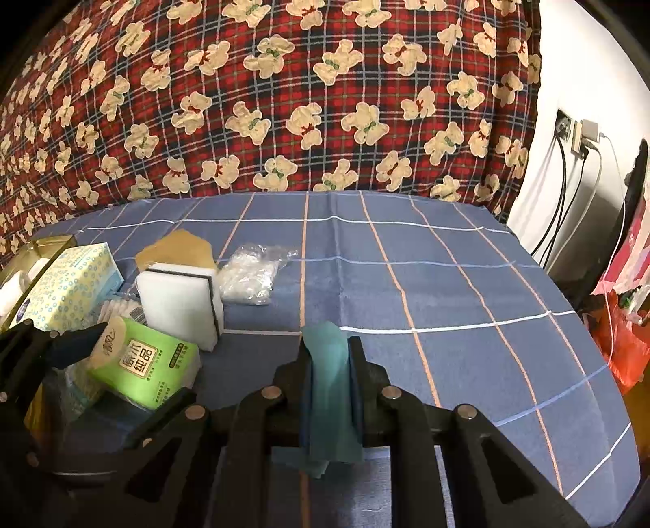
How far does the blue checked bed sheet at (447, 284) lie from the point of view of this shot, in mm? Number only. 236
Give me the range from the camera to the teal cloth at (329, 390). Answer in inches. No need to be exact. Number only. 4
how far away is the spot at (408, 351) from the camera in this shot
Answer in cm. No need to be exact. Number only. 17
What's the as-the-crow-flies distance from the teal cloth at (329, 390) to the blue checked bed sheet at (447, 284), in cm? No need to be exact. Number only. 19
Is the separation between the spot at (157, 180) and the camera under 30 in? Yes
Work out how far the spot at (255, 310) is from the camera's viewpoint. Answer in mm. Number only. 195
